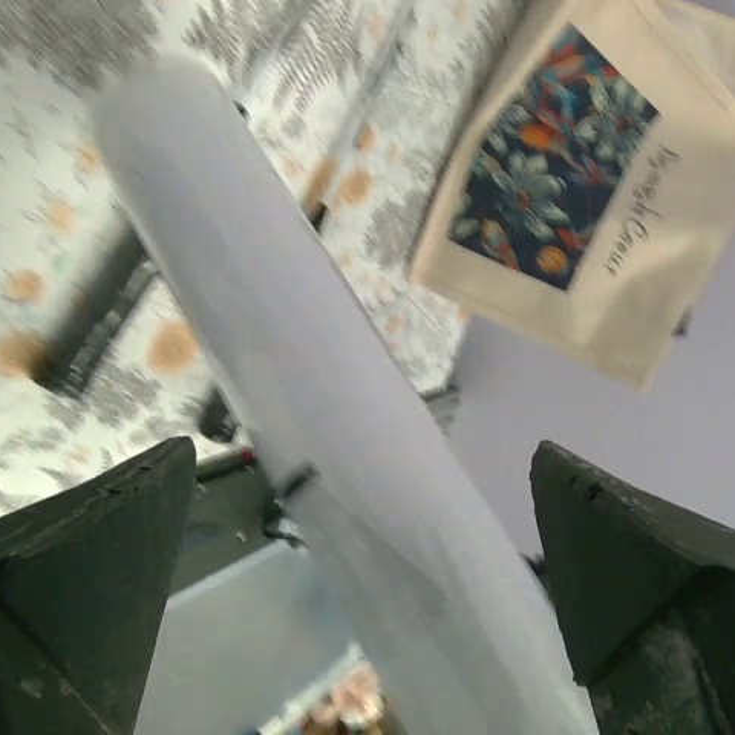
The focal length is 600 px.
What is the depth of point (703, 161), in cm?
57.4
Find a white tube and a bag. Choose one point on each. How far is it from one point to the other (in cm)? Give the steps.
White tube: at (454, 623), depth ~ 17.4 cm
Bag: at (584, 213), depth ~ 54.7 cm
Offset across the image ~ 28.1 cm
Depth offset = 54.7 - 17.4 = 37.3 cm
Total distance = sqrt(offset across the image**2 + depth offset**2) = sqrt(28.1**2 + 37.3**2) = 46.7 cm
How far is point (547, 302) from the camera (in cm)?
58.0
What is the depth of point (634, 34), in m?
0.542
